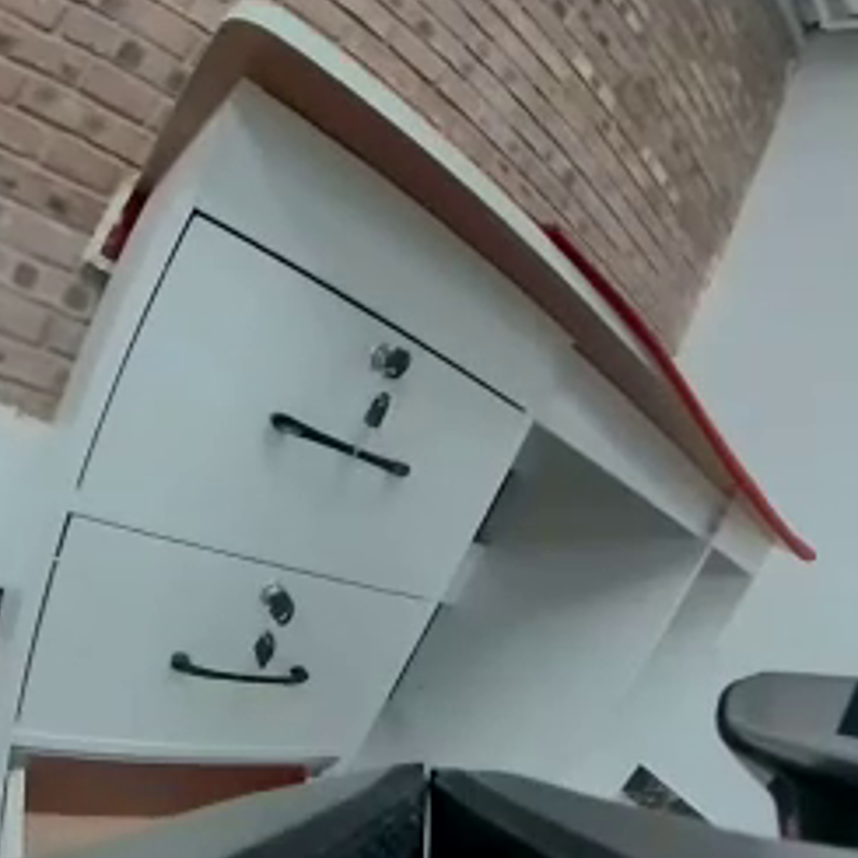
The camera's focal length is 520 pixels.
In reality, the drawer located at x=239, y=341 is 18cm wide.
